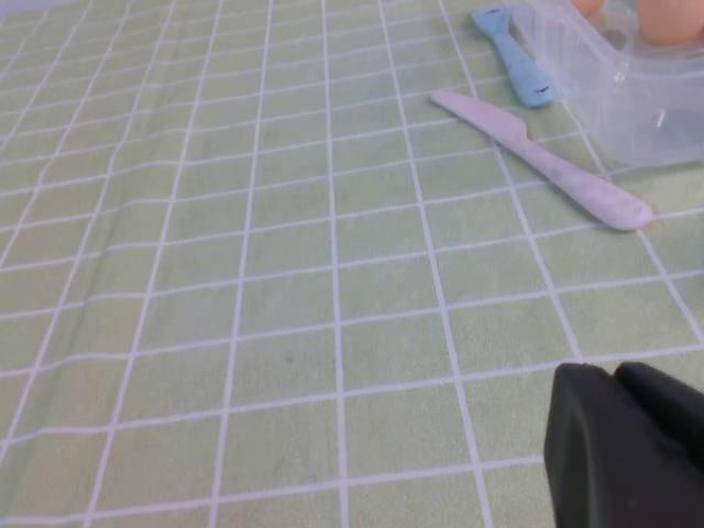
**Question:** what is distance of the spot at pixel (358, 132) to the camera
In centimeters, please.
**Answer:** 44.4 cm

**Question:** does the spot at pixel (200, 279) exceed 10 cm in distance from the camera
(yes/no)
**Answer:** Yes

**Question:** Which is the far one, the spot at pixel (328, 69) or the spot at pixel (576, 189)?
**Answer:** The spot at pixel (328, 69)

